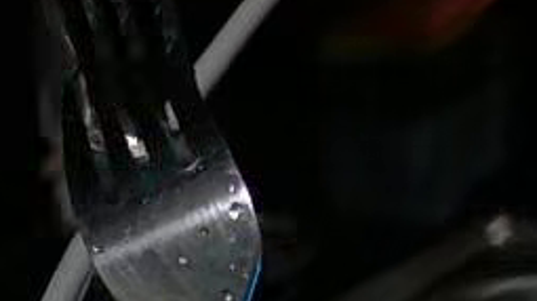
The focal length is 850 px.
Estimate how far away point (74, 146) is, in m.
0.124
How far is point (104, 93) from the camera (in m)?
0.124
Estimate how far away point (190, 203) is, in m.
0.115
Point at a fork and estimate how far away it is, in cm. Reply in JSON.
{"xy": [165, 209], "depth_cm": 11.5}
